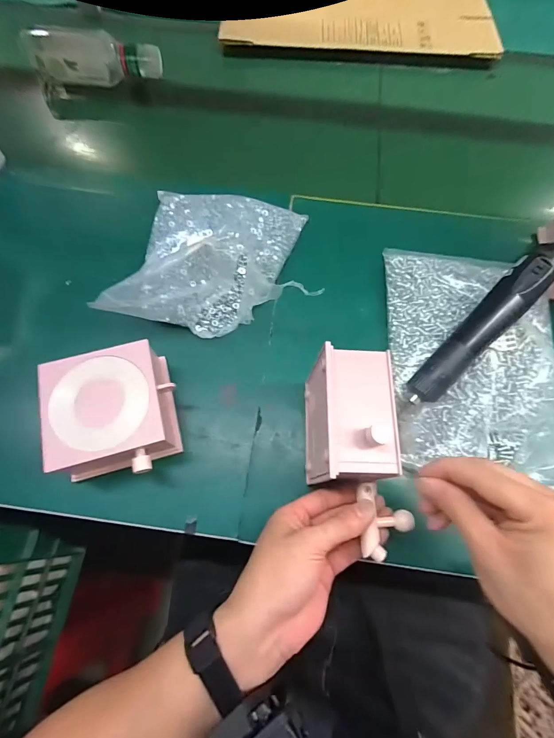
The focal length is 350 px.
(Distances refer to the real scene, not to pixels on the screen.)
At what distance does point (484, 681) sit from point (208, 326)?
54.7 centimetres

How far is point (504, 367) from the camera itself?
37.1 centimetres

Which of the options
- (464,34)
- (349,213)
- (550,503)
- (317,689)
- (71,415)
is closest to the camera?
(550,503)

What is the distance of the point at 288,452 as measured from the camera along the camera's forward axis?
368 mm

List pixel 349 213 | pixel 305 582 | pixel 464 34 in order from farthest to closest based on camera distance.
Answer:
pixel 464 34 → pixel 349 213 → pixel 305 582

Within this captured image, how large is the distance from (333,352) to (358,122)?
1.619ft

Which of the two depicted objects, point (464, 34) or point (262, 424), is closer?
point (262, 424)

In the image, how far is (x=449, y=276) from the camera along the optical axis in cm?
41.6

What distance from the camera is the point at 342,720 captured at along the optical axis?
1.075 feet

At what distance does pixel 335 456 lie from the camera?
26.4 cm

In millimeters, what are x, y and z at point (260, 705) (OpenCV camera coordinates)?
(-10, 211, 222)

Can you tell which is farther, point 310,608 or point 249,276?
point 249,276

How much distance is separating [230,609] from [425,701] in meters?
0.327

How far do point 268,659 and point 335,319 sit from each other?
0.325 metres

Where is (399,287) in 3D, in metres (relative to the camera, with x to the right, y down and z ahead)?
(0.145, -0.096, 0.419)

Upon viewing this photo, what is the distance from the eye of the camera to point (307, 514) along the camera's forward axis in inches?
12.47

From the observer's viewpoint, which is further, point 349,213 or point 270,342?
point 349,213

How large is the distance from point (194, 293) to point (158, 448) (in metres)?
0.176

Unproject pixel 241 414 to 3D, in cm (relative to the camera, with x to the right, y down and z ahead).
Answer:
(-3.8, 4.9, 38.2)

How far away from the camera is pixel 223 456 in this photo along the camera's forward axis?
367 mm

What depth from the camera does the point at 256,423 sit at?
37.9cm

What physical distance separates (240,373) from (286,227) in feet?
0.627

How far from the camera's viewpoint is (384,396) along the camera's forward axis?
0.286 meters
